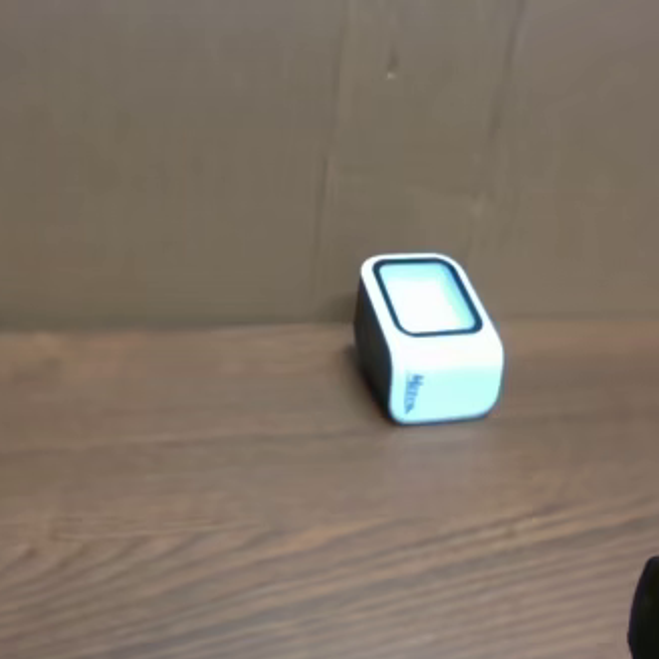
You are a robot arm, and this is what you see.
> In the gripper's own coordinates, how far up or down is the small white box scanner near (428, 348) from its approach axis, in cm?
Down by 12.7cm.
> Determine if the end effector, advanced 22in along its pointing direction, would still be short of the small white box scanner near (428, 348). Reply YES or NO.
NO.
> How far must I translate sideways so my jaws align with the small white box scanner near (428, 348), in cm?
Right by 10.8cm.
